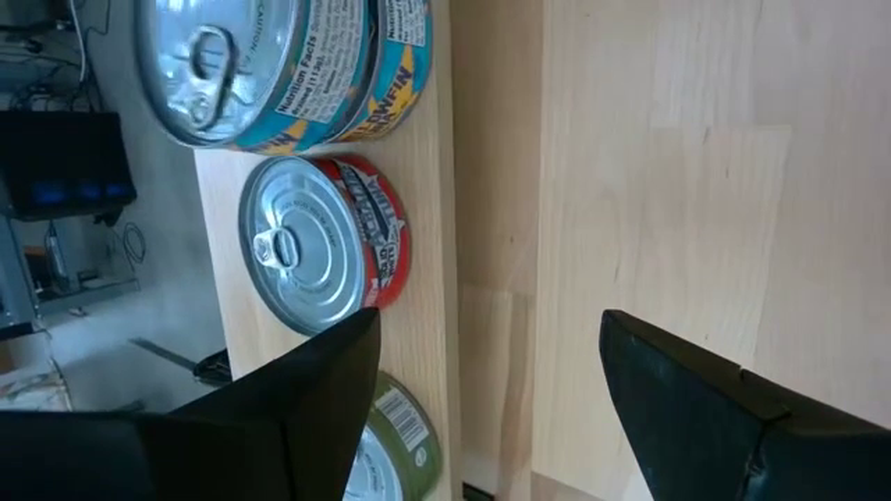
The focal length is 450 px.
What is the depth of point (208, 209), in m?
0.289
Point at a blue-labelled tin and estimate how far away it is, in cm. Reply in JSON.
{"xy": [286, 70], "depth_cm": 13.2}
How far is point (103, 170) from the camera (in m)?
2.231
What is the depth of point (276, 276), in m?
0.219
